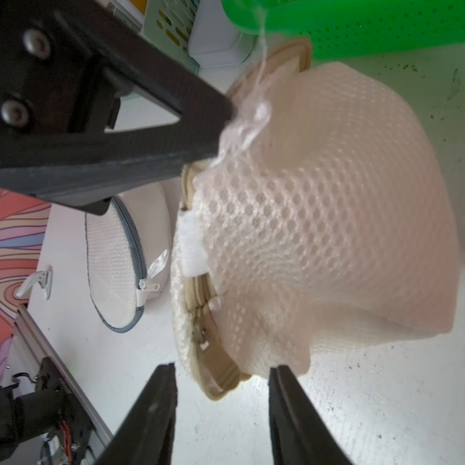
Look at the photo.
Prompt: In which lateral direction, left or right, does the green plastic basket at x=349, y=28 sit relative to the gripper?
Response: right

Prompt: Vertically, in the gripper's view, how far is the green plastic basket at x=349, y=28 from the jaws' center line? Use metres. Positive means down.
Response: -0.128

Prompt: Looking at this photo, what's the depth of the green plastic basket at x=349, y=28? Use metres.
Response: 0.192

